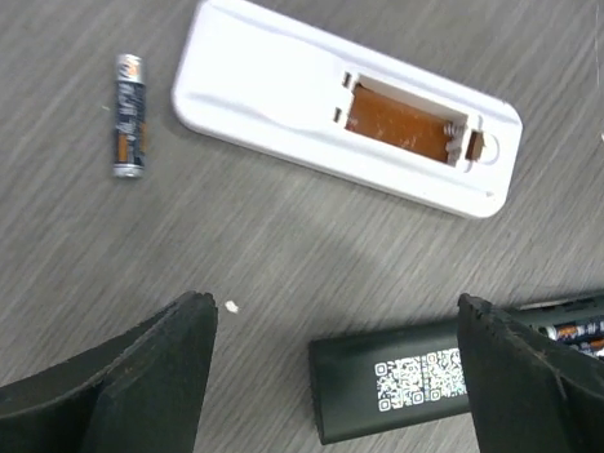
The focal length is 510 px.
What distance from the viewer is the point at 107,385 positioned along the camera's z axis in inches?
3.31

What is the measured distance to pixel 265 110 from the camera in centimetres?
17.8

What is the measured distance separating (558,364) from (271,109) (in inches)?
4.96

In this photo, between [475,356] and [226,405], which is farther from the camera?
[226,405]

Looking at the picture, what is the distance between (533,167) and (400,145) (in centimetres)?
7.1

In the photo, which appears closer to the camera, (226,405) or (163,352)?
(163,352)

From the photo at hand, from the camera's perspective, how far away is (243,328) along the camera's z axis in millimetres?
192

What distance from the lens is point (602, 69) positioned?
22.7 cm

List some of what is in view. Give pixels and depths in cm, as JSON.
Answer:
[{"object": "open white remote", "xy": [296, 114], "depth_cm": 18.0}]

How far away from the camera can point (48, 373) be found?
0.298 feet

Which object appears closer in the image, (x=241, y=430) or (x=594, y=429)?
(x=594, y=429)

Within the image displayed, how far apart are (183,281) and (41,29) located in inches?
3.90

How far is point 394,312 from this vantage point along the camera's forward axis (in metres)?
0.204

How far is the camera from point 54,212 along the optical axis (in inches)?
7.15

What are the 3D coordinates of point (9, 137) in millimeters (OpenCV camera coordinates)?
(-98, -30, 180)

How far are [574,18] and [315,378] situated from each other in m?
0.198

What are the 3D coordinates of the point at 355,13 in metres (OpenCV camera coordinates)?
(0.022, -0.085, 0.204)

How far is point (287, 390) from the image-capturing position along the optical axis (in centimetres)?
19.5
